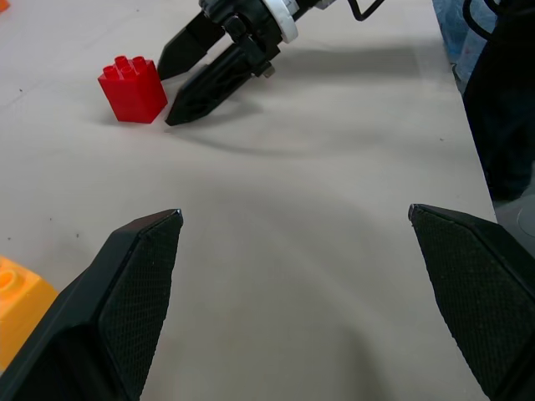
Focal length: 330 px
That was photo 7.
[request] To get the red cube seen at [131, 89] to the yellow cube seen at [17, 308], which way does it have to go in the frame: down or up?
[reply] down
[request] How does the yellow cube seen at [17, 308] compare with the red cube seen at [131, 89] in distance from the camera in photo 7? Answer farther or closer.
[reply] closer
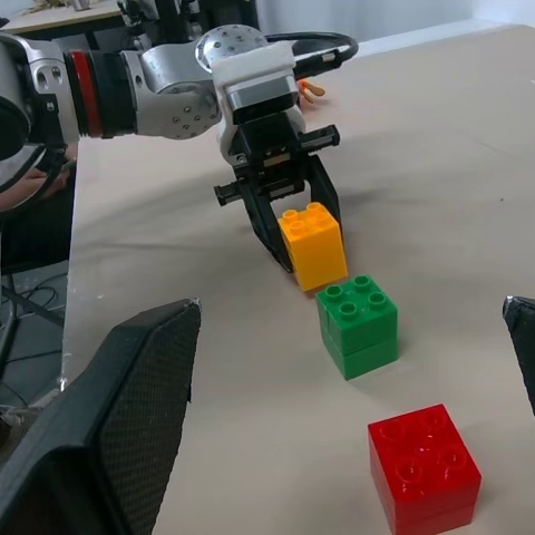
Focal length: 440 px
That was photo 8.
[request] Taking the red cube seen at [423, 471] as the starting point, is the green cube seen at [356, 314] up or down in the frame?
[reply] up
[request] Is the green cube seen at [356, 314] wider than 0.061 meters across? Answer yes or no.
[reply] no
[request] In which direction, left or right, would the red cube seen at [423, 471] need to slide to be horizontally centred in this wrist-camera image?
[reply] left
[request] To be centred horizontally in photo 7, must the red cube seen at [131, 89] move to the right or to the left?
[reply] right
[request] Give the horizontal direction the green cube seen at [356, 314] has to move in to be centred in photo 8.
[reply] left
